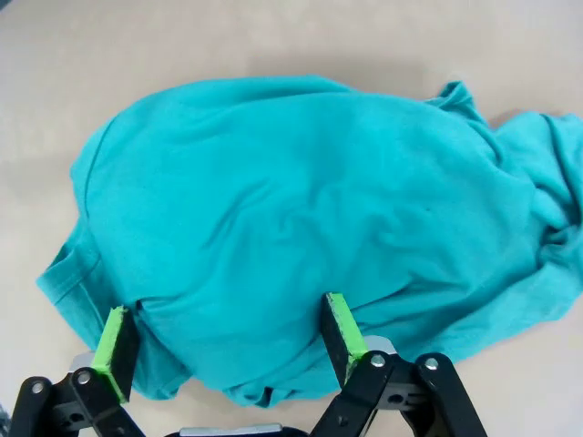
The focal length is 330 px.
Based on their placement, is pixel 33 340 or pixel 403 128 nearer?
pixel 403 128

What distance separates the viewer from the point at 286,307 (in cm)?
12.8

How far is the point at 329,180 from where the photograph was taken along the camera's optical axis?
11.9 cm

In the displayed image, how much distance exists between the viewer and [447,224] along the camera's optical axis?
4.61 inches

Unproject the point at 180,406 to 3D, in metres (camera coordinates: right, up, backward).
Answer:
(-0.071, -0.117, -0.184)

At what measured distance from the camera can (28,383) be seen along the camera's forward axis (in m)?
0.071

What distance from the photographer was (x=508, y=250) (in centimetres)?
11.9

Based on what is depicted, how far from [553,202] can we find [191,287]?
162mm

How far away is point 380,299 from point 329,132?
0.229 ft

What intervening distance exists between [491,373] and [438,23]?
0.672 feet

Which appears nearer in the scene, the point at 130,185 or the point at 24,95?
the point at 130,185

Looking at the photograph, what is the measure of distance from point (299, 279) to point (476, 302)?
0.078m

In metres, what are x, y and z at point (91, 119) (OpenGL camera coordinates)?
(-0.102, 0.054, -0.141)

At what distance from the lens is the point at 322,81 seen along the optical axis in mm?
119

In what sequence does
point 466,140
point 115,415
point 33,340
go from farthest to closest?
point 33,340, point 466,140, point 115,415

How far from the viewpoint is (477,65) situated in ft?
0.419

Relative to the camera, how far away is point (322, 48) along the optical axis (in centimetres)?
13.1

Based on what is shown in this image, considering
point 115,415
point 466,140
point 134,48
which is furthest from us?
point 134,48

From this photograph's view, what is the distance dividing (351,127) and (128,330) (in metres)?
0.117

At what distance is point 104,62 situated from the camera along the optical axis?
0.439ft

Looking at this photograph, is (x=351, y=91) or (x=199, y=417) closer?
(x=351, y=91)

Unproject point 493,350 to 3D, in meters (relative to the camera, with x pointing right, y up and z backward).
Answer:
(0.123, -0.076, -0.165)

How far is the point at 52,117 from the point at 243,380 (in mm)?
169
